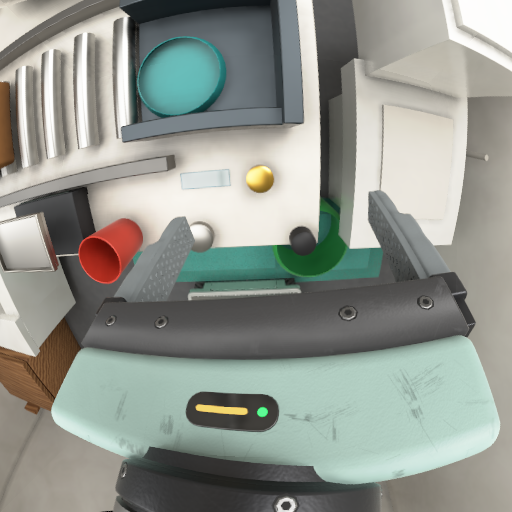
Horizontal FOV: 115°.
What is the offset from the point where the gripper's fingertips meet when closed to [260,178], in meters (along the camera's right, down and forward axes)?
(-0.006, -0.076, 0.167)

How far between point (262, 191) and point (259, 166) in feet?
0.109

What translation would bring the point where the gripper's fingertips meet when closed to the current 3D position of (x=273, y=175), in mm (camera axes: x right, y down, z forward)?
(12, -86, 187)

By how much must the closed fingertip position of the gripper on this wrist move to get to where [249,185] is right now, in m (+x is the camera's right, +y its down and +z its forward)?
(-0.020, -0.068, 0.172)

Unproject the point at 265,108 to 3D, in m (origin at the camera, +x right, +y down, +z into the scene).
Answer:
(0.010, -0.152, 0.233)

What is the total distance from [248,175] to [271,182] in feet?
0.102

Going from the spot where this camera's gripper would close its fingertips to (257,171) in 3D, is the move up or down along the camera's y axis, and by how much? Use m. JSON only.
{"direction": "up", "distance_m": 0.084}

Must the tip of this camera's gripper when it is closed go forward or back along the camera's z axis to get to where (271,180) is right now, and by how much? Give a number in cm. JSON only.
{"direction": "forward", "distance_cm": 16.9}

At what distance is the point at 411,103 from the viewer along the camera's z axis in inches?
21.85

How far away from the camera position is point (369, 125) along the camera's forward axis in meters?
0.595

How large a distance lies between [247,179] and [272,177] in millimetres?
32

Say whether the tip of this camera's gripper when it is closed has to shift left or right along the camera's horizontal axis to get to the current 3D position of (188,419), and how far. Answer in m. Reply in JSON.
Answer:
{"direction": "left", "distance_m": 0.025}

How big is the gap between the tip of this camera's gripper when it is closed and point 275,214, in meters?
0.215

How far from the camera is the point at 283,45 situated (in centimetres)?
18.7

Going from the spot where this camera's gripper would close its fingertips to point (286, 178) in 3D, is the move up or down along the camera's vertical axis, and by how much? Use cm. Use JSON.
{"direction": "up", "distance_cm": 8.3}

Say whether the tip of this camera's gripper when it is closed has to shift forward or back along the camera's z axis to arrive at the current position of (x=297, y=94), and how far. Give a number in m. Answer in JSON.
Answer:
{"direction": "forward", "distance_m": 0.059}

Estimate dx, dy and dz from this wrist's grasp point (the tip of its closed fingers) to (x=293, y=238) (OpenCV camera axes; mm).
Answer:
(40, -1, 199)

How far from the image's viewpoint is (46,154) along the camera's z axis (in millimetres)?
279

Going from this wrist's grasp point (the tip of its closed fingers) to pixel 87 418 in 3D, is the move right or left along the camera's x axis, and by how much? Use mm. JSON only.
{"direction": "left", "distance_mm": 53}

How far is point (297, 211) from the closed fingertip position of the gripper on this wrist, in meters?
0.218
